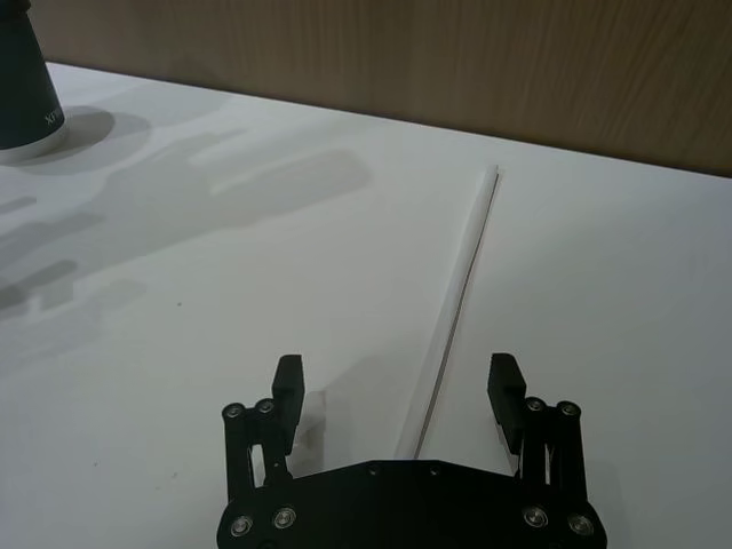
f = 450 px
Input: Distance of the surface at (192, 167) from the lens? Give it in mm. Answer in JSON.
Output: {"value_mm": 313}
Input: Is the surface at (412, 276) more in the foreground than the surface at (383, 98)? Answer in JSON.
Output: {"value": true}
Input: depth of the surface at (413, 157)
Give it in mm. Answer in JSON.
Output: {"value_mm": 324}
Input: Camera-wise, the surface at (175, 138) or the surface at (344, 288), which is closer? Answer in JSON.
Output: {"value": "surface at (344, 288)"}
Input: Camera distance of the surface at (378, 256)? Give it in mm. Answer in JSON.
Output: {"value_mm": 252}
